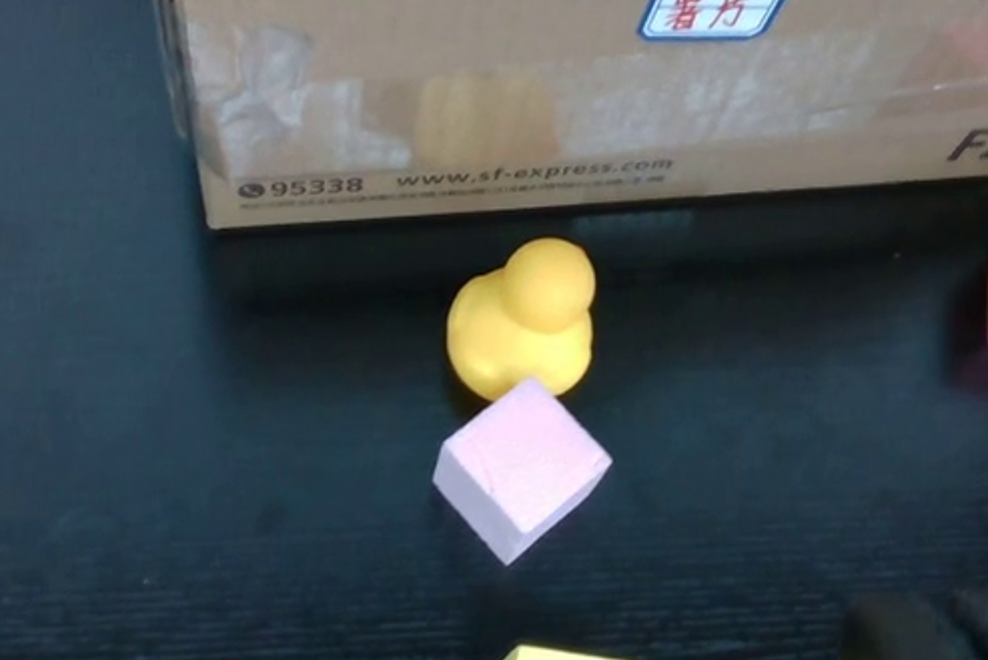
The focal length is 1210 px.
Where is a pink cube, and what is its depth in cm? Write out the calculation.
Location: (522, 466)
Edge pixels: (461, 517), (574, 417)
Apparent size = sqrt((574 - 461)^2 + (517 - 417)^2) = 151 px
Real size: about 4.8 cm
Distance from the camera = focal length * real size / apparent size = 1210 * 4.8 / 151 = 38.5 cm
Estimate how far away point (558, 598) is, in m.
0.38
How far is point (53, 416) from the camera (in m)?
0.38
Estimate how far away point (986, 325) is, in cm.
44.0
